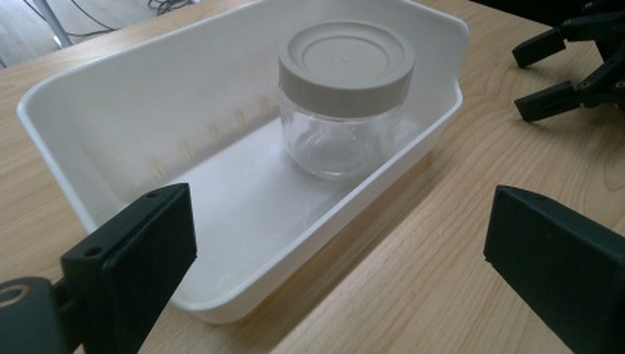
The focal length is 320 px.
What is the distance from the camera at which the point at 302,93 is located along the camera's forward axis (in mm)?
170

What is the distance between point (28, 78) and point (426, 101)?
0.388 meters

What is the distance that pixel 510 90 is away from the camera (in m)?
0.312

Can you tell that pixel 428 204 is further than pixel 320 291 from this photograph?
Yes

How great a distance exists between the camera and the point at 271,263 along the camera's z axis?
0.470 feet

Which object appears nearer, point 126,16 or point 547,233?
point 547,233

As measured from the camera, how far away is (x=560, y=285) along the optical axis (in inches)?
2.73

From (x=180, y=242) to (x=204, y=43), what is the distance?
170 millimetres

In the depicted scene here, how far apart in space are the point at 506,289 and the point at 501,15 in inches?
15.02

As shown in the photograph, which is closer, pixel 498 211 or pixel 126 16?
pixel 498 211

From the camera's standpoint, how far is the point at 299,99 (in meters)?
0.174

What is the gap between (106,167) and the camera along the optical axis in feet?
0.659

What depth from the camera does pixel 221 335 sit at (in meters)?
0.172

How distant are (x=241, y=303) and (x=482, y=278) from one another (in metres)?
0.143

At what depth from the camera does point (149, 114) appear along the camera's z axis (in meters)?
0.209

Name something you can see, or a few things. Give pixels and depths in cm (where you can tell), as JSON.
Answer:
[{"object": "wooden desk", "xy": [456, 177], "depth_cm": 24.1}, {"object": "lidded glass jar", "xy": [344, 95]}, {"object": "white plastic tray", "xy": [221, 133], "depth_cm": 25.5}]

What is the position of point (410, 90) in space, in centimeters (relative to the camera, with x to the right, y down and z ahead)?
(7.9, -7.0, 25.7)

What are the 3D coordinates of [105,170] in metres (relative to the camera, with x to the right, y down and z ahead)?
(-0.130, -0.004, 0.199)
